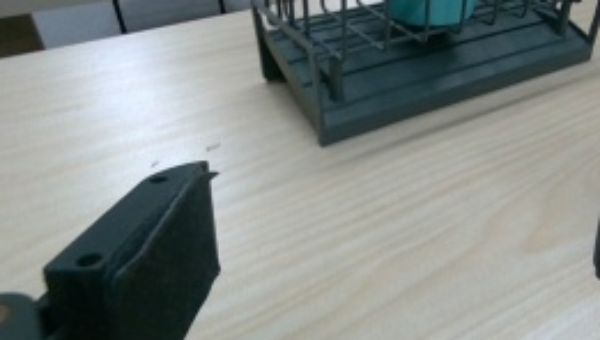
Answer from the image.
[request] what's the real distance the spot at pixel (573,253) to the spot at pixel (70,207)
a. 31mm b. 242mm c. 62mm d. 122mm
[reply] b. 242mm
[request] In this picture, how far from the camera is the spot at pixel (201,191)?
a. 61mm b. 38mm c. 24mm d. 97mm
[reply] d. 97mm
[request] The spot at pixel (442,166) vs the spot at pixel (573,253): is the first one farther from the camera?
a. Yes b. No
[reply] a. Yes
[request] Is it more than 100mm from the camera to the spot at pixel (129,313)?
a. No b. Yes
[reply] a. No
